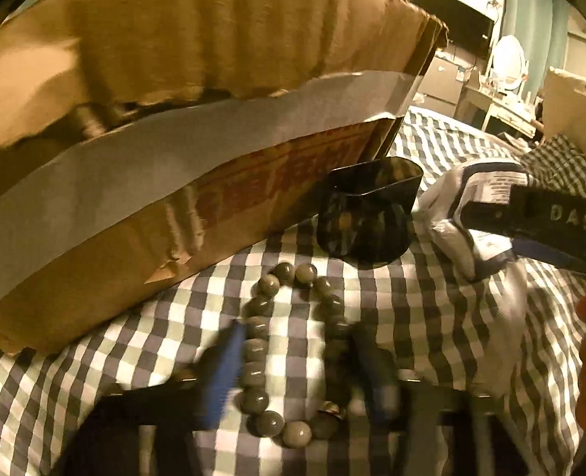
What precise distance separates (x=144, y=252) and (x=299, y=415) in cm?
9.9

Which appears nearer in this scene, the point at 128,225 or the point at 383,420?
the point at 383,420

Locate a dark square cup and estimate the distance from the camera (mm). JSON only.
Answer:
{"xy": [366, 211], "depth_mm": 144}

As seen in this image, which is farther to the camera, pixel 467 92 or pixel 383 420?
pixel 467 92

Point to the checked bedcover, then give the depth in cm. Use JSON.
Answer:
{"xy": [450, 318], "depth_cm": 12.3}

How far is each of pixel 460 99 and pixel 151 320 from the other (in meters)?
2.005

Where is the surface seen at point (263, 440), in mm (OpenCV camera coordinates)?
(-13, 84, 81)

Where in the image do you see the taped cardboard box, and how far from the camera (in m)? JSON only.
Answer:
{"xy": [160, 165], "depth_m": 0.074}

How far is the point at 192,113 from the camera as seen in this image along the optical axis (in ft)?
0.214

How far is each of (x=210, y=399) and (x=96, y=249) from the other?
0.071 meters

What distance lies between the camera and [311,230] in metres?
0.169

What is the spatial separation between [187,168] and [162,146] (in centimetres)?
1.5

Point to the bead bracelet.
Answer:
(293,351)

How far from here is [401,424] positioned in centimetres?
5.5

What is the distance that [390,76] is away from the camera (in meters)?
0.106

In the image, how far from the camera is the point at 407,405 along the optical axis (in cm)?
5.9

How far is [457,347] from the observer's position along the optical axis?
111mm

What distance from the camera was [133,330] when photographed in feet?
0.369

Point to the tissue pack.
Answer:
(484, 186)

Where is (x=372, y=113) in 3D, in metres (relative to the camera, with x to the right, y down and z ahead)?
(0.044, -0.071, 0.126)

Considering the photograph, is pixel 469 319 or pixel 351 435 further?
pixel 469 319

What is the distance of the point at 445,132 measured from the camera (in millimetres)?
282
